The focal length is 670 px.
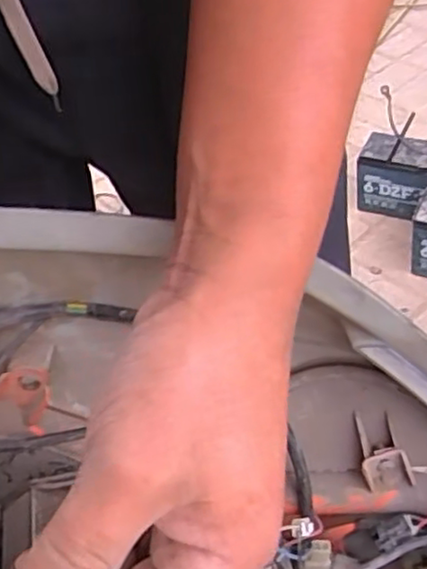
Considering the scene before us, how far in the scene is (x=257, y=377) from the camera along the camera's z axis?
0.198 m

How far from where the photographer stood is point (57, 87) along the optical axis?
0.415m

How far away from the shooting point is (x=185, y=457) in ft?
0.600

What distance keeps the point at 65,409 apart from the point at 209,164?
0.197 meters

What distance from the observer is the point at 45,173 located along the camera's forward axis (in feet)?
1.639

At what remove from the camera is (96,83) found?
1.379 ft

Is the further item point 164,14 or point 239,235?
point 164,14

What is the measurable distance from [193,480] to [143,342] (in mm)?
41

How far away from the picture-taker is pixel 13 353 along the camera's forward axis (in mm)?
344

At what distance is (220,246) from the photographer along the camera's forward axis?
0.213 m

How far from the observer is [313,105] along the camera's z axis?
227 millimetres

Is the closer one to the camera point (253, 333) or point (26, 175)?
point (253, 333)

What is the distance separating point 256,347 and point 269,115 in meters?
0.080

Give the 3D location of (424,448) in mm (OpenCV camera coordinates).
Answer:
(126, 98, 383)

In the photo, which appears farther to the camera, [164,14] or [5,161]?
[5,161]

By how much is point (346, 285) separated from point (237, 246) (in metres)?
0.102

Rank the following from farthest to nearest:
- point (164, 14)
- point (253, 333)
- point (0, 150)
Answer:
point (0, 150), point (164, 14), point (253, 333)

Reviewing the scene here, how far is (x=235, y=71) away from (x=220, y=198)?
0.046 m

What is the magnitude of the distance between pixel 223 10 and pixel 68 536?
0.182 meters

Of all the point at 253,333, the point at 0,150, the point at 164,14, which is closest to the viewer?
the point at 253,333

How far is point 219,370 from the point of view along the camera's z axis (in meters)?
0.192

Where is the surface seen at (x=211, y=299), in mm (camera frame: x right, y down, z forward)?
(0, 5, 202)

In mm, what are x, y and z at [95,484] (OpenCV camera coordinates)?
(-30, 53, 185)
